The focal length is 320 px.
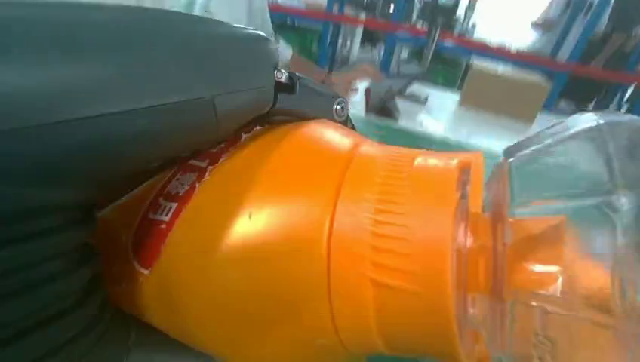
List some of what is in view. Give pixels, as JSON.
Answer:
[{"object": "bottle", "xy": [302, 257]}]

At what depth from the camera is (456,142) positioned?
73.3 cm

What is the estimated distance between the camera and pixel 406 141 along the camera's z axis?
664 mm
